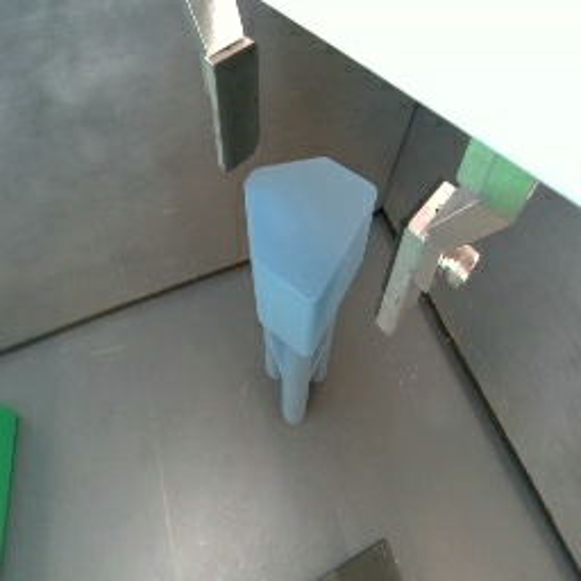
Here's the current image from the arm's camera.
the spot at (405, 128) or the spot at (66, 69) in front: the spot at (66, 69)
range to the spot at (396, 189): 355 millimeters
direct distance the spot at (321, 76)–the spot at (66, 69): 210 millimeters
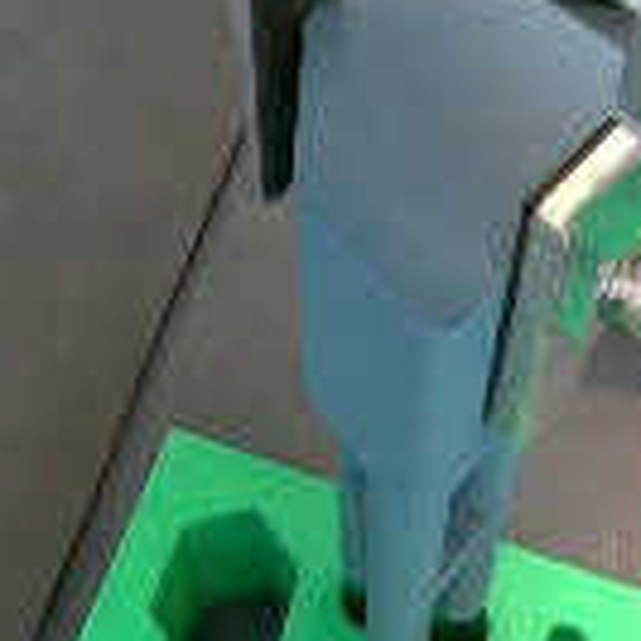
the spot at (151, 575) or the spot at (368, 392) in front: the spot at (368, 392)
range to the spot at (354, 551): 233 millimeters
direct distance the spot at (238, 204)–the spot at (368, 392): 300 millimeters
